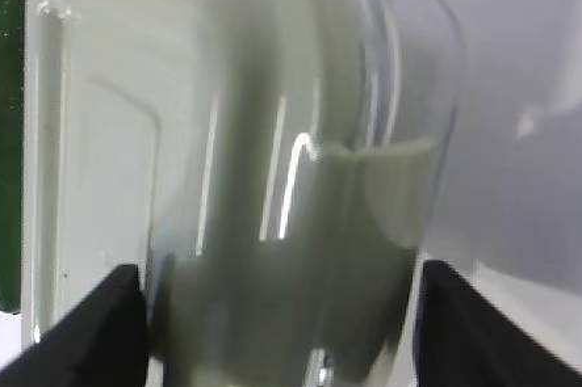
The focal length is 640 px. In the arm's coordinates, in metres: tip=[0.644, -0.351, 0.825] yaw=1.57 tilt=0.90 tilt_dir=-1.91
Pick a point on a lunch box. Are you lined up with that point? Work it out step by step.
Lunch box: at (243, 171)
Spot straight below the gripper: (277, 307)
Offset right in the image ≈ 0.013 m (as if seen from straight overhead; perspective puts the point's pixel left of the landing spot)
Offset up in the image ≈ 0.029 m
Image right, in the arm's axes = (cos(yaw), sin(yaw)) = (cos(1.57), sin(1.57)) = (0.001, 1.000)
Image up, in the arm's axes = (-sin(yaw), cos(yaw)) = (-1.000, 0.001)
Move = offset right × image right + offset up × image up = 0.013 × (0.001, 1.000) + 0.029 × (-1.000, 0.001) = (-0.029, 0.013) m
Target = tip + move = (0.644, -0.351) + (-0.029, 0.013) = (0.615, -0.338) m
Length of the move = √((-0.029)² + 0.013²) = 0.032 m
Lined up (within 0.02 m)? 0.032 ≥ 0.02, so no
